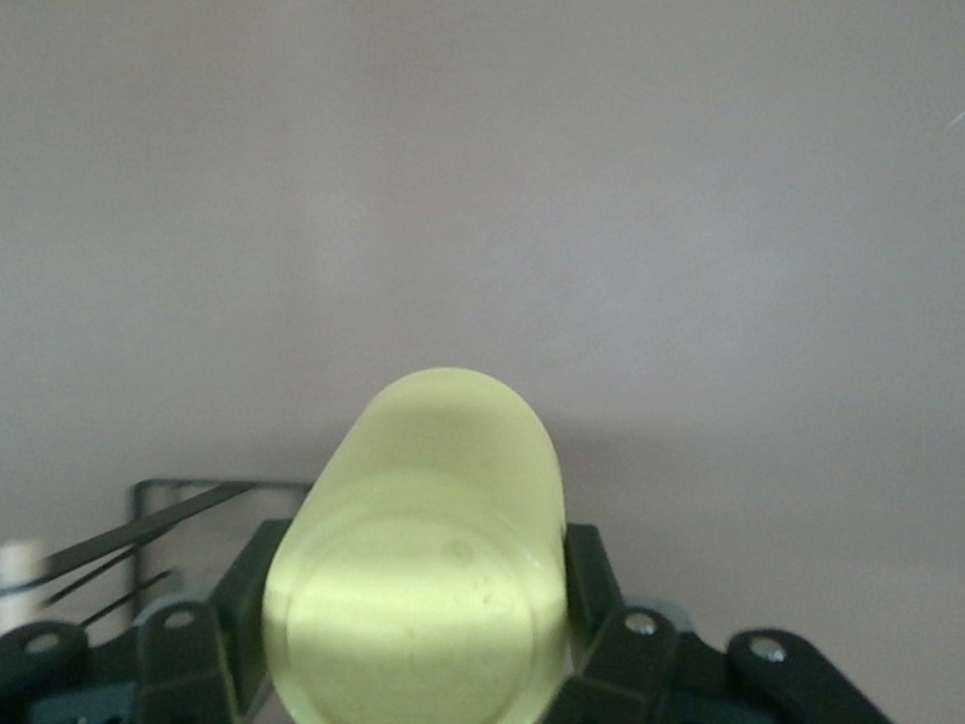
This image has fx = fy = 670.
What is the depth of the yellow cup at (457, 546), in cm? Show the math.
Actual size ≈ 5.3 cm
Edge pixels: (280, 546), (561, 546)
Size in the image = 561 - 280 = 281 px
Depth = focal length × actual size / size in the image = 670 × 5.3 / 281 = 12.6 cm
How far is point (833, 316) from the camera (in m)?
0.36
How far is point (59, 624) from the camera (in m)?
0.11
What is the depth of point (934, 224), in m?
0.36
